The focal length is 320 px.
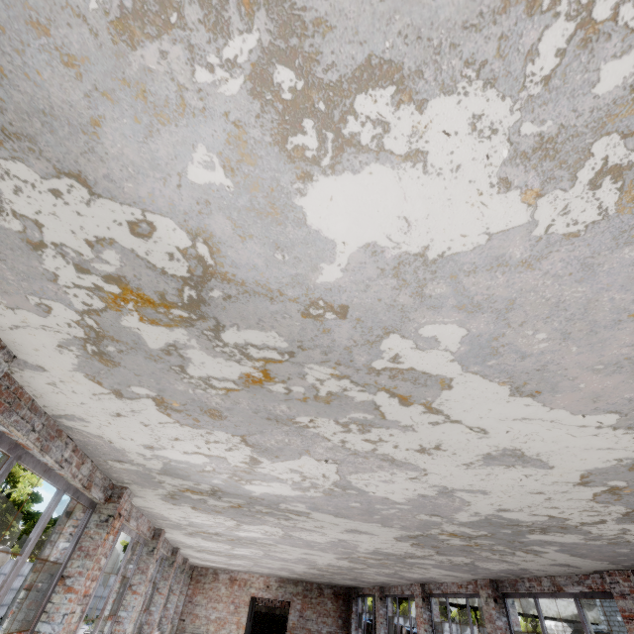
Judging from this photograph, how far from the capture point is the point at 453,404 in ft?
7.55

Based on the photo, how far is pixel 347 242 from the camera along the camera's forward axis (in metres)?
1.38

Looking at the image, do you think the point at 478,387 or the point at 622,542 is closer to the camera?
the point at 478,387

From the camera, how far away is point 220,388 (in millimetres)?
2477

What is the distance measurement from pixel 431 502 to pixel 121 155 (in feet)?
15.9

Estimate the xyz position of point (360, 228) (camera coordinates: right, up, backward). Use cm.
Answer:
(18, 37, -133)

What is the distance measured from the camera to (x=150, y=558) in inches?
320

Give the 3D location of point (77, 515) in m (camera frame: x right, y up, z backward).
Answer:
(-3.71, -3.08, -4.91)

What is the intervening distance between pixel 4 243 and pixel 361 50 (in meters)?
1.86

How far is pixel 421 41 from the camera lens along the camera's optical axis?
34.7 inches

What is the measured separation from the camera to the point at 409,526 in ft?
17.6

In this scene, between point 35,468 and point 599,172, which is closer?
point 599,172

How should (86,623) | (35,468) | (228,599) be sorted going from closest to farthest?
(35,468) → (228,599) → (86,623)

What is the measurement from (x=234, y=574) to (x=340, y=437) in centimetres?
2220

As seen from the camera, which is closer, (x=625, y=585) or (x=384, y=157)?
(x=384, y=157)

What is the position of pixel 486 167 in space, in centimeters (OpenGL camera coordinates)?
(59, 52, -111)

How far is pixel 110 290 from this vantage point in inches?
69.6

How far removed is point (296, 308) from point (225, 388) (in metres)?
1.13

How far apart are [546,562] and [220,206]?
919 cm

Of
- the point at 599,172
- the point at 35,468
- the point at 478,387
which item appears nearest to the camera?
the point at 599,172

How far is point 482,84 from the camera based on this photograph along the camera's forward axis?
94cm

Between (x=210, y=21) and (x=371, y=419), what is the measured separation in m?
2.51

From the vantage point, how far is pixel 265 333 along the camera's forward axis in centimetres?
191
